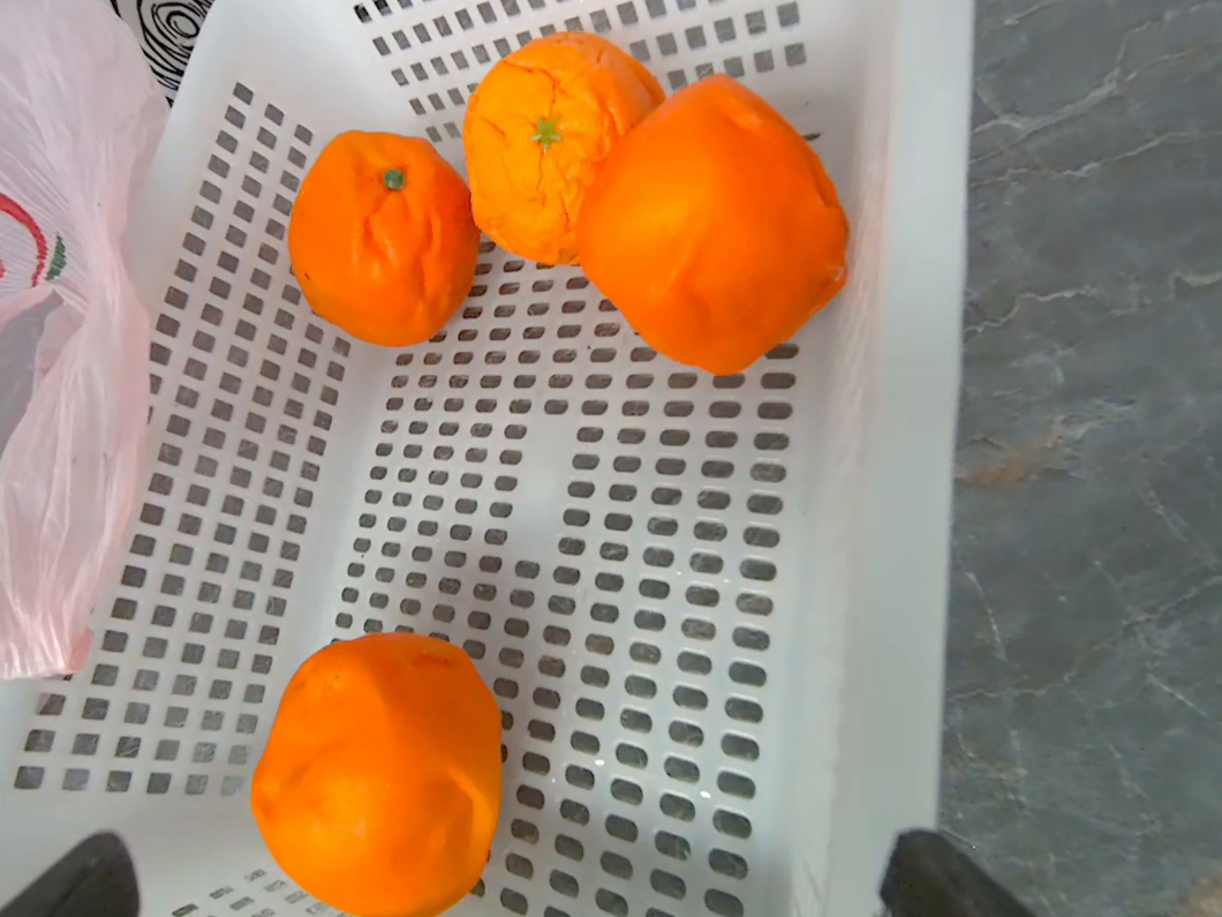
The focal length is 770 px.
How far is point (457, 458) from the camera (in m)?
0.311
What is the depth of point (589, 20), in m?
0.276
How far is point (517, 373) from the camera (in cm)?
30.8
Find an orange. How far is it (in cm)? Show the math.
Location: (381, 759)
Opposite edges: (268, 739), (498, 807)
Apparent size = sqrt((498 - 268)^2 + (807 - 739)^2) = 240 px
True size: about 6.9 cm
Depth = focal length * true size / apparent size = 770 * 6.9 / 240 = 22.1 cm
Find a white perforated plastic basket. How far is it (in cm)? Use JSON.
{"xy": [672, 538], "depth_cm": 25.5}
